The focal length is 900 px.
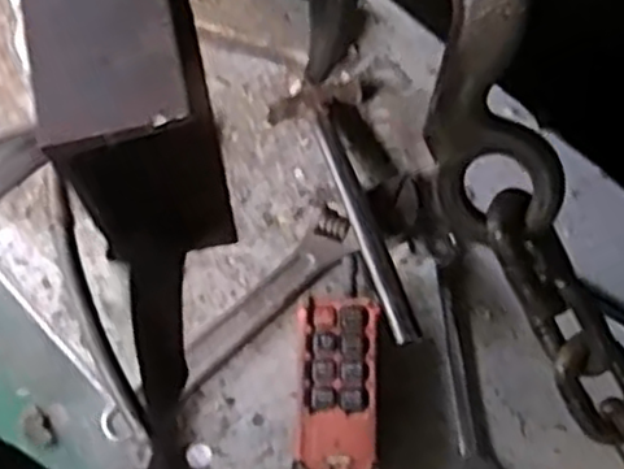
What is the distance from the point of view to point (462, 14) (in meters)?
0.381

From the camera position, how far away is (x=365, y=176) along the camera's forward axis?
0.910 m

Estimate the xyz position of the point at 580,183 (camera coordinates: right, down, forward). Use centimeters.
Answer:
(26.2, -4.7, 89.5)

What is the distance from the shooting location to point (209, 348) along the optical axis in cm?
80.3

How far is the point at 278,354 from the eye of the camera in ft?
2.661

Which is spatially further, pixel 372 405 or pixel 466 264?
pixel 466 264

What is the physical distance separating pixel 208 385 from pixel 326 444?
0.431ft

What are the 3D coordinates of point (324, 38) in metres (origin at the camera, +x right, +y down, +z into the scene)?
(0.006, -0.086, 0.413)

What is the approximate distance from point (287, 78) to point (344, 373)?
34.5 centimetres

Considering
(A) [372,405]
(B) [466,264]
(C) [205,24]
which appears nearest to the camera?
(A) [372,405]

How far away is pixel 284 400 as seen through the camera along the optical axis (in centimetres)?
79.1

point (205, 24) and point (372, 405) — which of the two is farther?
point (205, 24)

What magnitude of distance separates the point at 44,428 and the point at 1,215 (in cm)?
56.3

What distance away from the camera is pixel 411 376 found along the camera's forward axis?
792 mm

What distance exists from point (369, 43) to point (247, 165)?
0.193 metres

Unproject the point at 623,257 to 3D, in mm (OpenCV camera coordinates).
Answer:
(295, 24, 863)

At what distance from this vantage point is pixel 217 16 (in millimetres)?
949

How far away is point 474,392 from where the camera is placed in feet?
2.585

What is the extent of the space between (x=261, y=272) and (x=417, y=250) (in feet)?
0.490

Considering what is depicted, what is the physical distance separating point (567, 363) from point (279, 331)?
0.429 m

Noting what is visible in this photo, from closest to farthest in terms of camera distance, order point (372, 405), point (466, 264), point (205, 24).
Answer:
1. point (372, 405)
2. point (466, 264)
3. point (205, 24)

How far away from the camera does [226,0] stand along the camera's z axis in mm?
959
